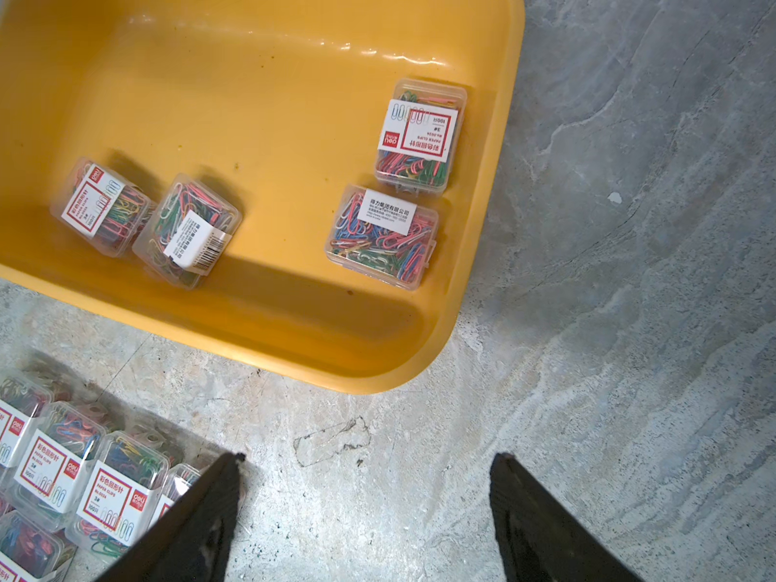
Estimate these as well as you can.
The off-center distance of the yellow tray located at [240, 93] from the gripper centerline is 0.103 metres to the left.
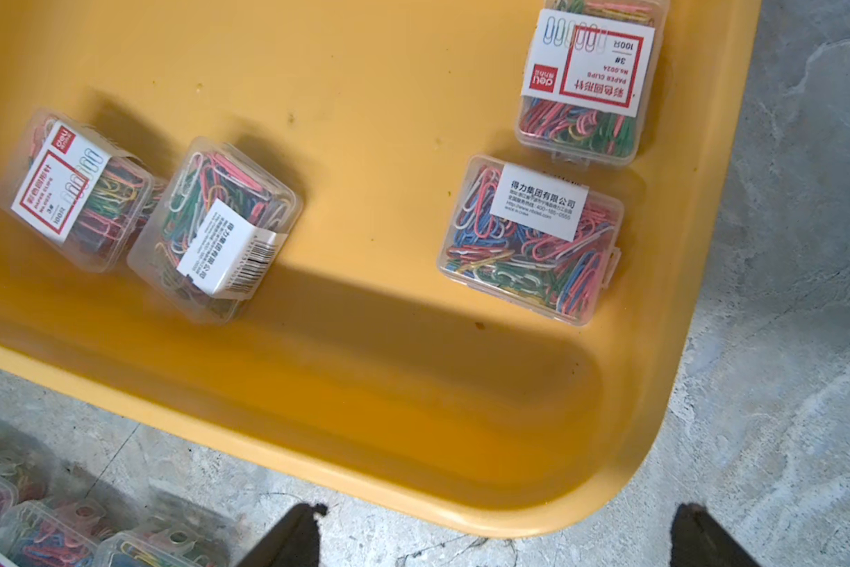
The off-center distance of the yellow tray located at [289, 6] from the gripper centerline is 0.104 metres to the left.
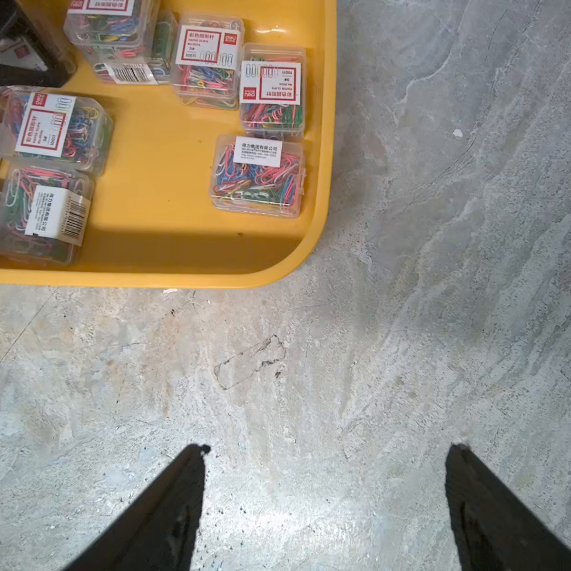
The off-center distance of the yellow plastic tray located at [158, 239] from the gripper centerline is 0.134 metres to the left.
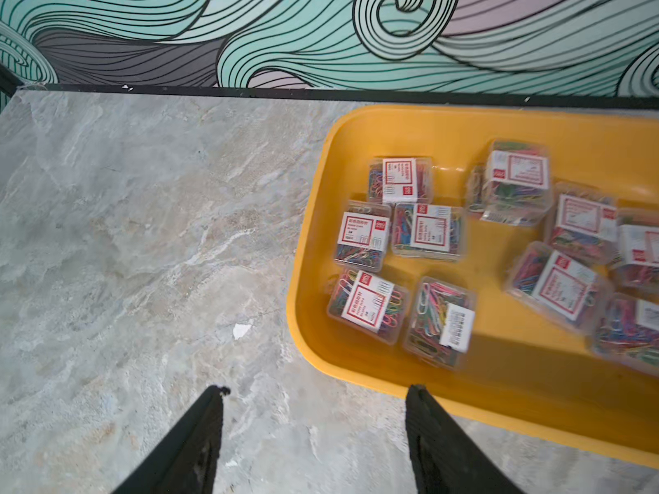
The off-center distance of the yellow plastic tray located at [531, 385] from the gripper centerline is 0.198 metres to the right.
